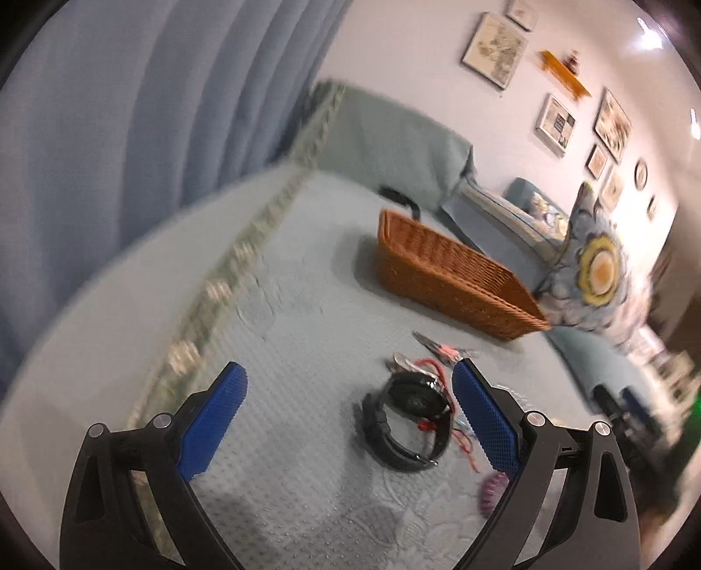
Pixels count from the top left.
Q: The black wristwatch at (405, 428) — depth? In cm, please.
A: Its depth is about 18.4 centimeters.
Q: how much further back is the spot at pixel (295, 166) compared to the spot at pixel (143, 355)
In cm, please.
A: Something like 83.6 centimeters.
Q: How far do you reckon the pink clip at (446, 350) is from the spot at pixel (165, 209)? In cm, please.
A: About 49.8 centimeters, straight-line.
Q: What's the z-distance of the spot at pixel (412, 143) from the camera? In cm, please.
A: About 108.4 centimeters.
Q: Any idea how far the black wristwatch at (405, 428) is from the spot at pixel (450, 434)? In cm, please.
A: They're about 3.5 centimeters apart.
